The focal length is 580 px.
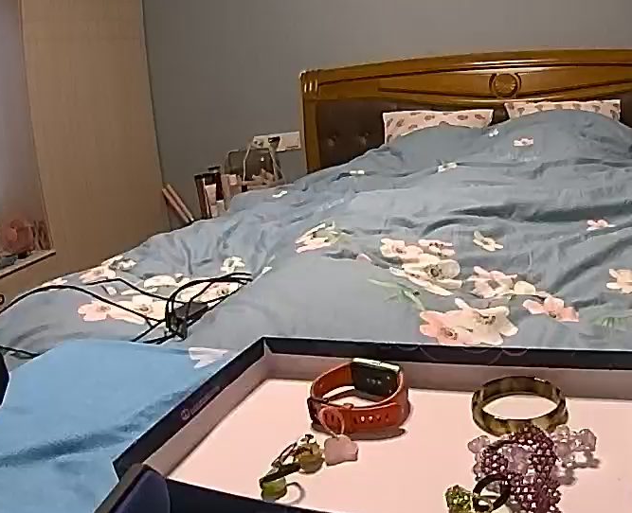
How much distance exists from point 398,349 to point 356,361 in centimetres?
3.2

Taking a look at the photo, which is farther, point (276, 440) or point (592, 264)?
point (592, 264)

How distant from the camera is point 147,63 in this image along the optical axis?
296.1 cm

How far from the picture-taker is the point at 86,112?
8.613 ft

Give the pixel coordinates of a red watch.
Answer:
(361, 397)

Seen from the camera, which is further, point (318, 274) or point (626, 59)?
point (626, 59)

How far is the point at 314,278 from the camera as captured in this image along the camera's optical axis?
2.541 feet

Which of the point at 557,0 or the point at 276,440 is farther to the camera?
the point at 557,0

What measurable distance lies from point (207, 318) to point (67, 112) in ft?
7.213

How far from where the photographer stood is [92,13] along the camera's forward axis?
8.451ft

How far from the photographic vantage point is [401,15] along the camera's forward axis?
92.88 inches

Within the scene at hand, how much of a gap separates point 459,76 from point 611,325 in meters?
1.796

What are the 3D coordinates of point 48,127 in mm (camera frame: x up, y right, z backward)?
(603, -1235, -2431)

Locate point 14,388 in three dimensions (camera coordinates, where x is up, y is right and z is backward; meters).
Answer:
(-0.115, -0.287, -0.485)

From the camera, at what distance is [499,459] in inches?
11.31

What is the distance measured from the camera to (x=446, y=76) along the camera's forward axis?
2281 millimetres

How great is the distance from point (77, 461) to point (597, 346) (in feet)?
1.754

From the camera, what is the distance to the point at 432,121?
7.267 feet
